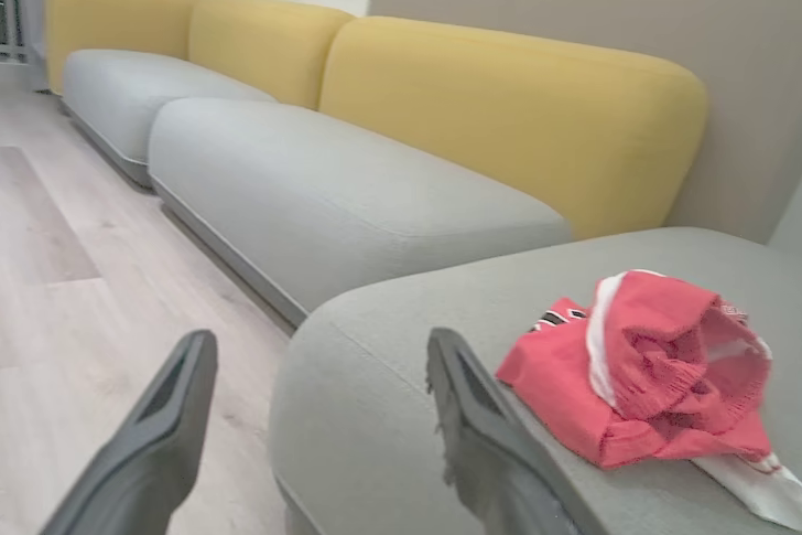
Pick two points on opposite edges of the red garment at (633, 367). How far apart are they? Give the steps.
Actual span ≈ 15.3 cm
Edge pixels: (628, 271), (638, 460)
Span in pixels = √((638 - 628)² + (460 - 271)²) = 189 px
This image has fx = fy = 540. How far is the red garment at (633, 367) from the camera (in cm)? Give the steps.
Depth = focal length × actual span / span in pixels = 540 × 15.3 / 189 = 43.7 cm
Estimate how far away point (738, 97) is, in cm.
112.7
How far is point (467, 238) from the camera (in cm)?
93.9
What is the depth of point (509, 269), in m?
0.727
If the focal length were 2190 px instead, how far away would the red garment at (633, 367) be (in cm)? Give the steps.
Depth = focal length × actual span / span in pixels = 2190 × 15.3 / 189 = 177.3 cm
